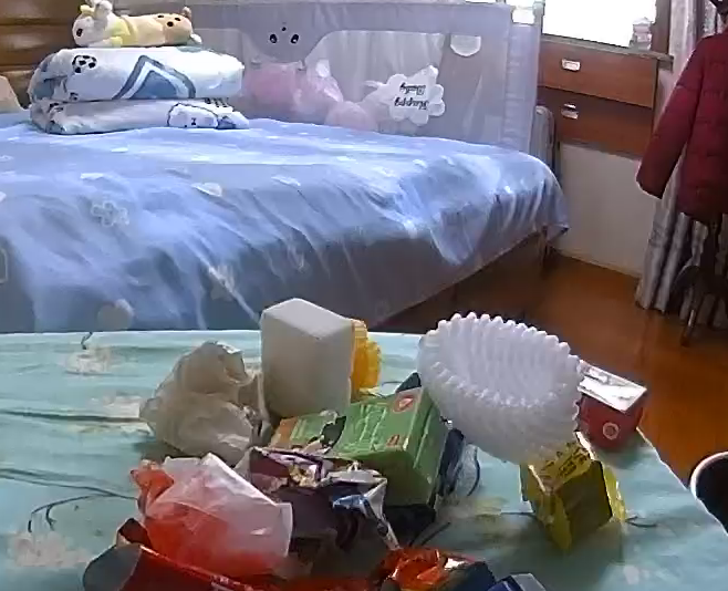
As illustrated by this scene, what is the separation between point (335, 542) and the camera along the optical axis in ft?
0.920

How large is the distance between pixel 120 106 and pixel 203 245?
1.273 metres

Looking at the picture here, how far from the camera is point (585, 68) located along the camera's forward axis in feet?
8.397

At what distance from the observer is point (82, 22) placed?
171.4 cm

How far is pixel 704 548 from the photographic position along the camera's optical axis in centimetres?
34.7

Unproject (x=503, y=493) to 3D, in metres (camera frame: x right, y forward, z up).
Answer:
(0.085, 0.383, -0.111)

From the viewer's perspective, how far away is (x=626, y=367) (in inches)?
74.84

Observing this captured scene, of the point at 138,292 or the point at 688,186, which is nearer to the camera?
the point at 138,292

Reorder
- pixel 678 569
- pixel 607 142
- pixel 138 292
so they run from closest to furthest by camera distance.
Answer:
pixel 678 569 < pixel 138 292 < pixel 607 142

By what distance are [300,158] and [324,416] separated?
106.7 cm

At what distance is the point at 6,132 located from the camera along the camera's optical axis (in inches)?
68.74

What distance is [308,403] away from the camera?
386 millimetres

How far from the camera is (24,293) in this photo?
1.767ft

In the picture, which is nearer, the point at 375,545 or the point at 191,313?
the point at 375,545

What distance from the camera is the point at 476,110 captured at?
2.092m

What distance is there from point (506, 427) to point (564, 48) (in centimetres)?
262.4

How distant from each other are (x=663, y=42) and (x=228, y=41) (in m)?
1.676

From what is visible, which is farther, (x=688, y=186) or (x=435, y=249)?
(x=688, y=186)

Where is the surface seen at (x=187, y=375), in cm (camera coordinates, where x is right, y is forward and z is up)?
(-10.0, 37.8, -4.5)

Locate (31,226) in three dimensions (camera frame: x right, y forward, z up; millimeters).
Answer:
(-310, 596, 73)

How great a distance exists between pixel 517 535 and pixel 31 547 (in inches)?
9.86

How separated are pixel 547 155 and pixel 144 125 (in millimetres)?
1555

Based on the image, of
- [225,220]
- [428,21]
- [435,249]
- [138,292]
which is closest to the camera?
[138,292]
